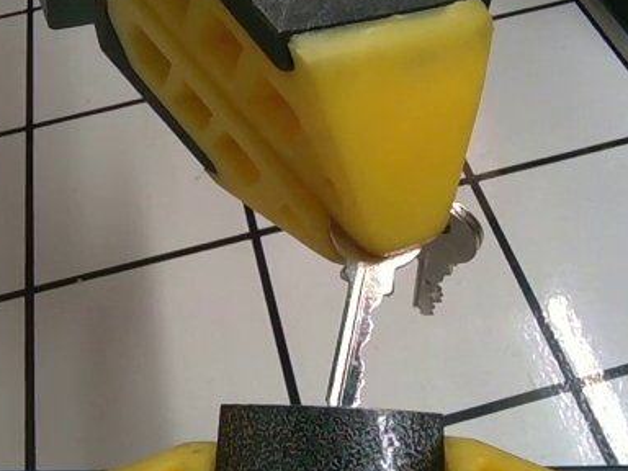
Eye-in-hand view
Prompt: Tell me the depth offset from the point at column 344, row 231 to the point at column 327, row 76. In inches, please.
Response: -0.8 in

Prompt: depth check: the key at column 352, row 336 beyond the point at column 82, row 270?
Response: No

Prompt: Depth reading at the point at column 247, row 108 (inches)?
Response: 4.0 in

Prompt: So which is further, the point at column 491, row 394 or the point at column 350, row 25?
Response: The point at column 491, row 394

